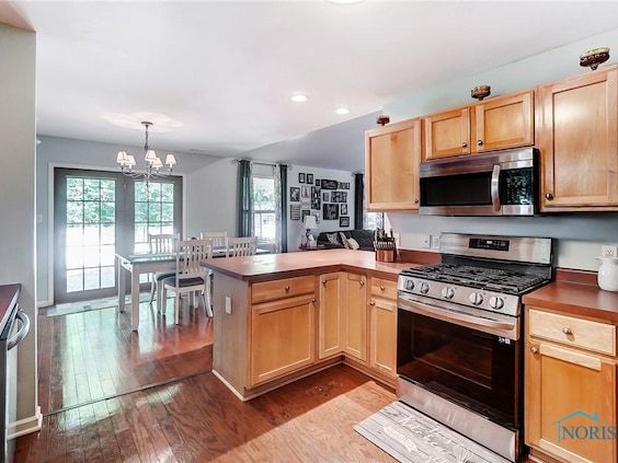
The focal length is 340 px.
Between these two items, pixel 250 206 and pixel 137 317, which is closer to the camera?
pixel 137 317

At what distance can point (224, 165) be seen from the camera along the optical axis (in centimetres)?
626

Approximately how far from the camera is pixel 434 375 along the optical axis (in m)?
2.04

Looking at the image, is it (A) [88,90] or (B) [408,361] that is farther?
(A) [88,90]

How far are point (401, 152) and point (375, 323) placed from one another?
1.33m

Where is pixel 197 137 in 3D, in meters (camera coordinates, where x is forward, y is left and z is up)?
(4.66, 1.49, 1.27)

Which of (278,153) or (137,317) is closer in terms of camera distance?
(137,317)

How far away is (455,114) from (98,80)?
2.71 meters

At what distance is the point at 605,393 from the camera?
4.71ft

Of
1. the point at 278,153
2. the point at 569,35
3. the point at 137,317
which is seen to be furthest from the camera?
the point at 278,153

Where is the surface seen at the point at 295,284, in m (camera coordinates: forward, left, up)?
(2.48, 0.10, -0.38)

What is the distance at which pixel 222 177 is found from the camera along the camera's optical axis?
6242 mm

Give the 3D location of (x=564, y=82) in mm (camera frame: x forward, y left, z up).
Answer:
(1786, -1392, 809)

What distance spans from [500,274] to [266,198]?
5390mm

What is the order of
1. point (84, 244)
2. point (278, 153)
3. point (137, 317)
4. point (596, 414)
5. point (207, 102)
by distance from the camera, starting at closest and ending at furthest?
point (596, 414), point (207, 102), point (137, 317), point (84, 244), point (278, 153)

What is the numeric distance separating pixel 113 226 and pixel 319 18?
4655mm

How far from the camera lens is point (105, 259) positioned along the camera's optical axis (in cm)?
521

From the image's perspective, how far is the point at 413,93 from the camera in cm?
283

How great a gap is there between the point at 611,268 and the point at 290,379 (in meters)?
2.16

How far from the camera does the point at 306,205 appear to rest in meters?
7.61

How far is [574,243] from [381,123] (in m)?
1.62

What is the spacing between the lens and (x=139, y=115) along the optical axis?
364cm

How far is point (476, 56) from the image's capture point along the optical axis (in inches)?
86.2
